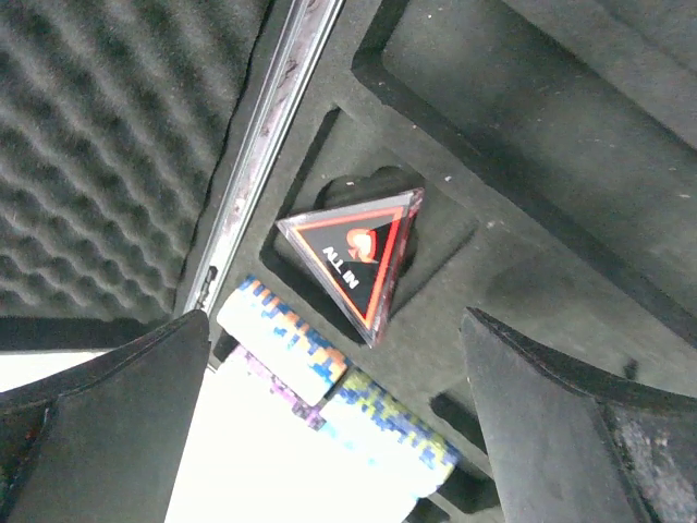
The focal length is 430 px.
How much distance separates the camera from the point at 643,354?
151mm

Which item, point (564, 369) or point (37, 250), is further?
point (37, 250)

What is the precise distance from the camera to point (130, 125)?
0.175m

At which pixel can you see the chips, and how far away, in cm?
[383, 423], 20.7 cm

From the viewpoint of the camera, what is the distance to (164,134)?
7.08 inches

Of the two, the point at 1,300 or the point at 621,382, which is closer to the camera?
the point at 621,382

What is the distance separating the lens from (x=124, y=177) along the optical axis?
19.4 centimetres

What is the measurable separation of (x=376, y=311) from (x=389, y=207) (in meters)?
0.046

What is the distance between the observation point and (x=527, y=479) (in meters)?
0.095

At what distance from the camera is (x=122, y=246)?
0.229 metres

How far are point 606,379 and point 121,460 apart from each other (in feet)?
0.335

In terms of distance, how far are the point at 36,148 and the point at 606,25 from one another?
0.672ft

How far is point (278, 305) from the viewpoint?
0.703ft

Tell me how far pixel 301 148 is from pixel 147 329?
7.28 inches

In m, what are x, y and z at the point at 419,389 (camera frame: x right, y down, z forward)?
(0.032, 0.058, 0.199)

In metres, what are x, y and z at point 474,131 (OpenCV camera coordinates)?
(0.043, -0.047, 0.149)

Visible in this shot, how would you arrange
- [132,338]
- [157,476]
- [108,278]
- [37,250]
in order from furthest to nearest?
[132,338] > [108,278] > [37,250] > [157,476]

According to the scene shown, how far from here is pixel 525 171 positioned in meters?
0.146
